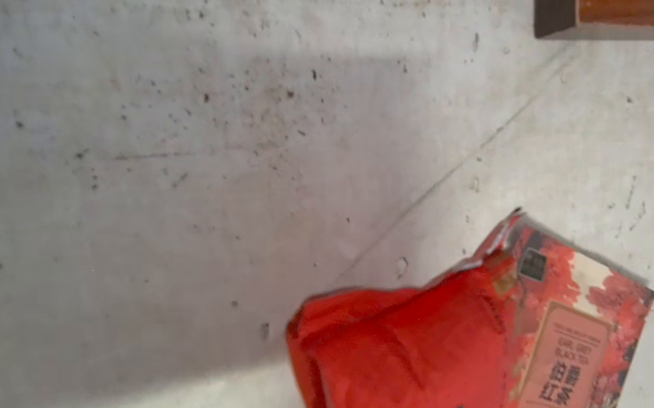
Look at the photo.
Input: how much further back is the surface at column 521, row 19 compared to the surface at column 197, row 103
Roughly is fine. Answer in a sentence.
Output: Seen from the camera, the surface at column 521, row 19 lies further off than the surface at column 197, row 103 by about 0.02 m.
Input: how much further back is the surface at column 531, row 24 compared to the surface at column 45, row 251
Roughly is fine. Answer in a sentence.
Output: Seen from the camera, the surface at column 531, row 24 lies further off than the surface at column 45, row 251 by about 0.03 m.
Input: Find the depth of the surface at column 237, row 227. Roughly is fine. Answer in a sentence.
Output: The surface at column 237, row 227 appears at a camera distance of 0.11 m.
Input: Tell me the distance from the viewpoint to the surface at column 218, row 264. Roughly is fine. Answer in a sentence.
Output: As far as I can tell, the surface at column 218, row 264 is 0.11 m from the camera.
Input: Estimate the camera's range to the surface at column 212, row 344. Roughly is fine. Answer in a sentence.
Output: From the lens, the surface at column 212, row 344 is about 0.11 m away.
